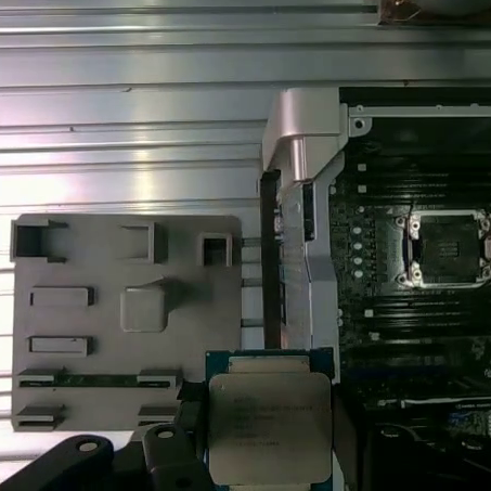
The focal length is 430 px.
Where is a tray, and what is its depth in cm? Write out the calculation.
Pixel: (104, 263)
Edge pixels: (13, 322), (244, 322)
Size in the image = 244 − 13 = 231 px
Actual size ≈ 22.2 cm
Distance from the camera = focal length × actual size ÷ size in the image = 430 × 22.2 ÷ 231 = 41.3 cm
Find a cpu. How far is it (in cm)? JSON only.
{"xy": [269, 427], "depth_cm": 14.8}
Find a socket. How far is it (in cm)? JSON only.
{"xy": [446, 248], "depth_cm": 41.2}
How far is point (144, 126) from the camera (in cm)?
42.9
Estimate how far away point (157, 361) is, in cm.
41.4
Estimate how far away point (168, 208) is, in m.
0.426
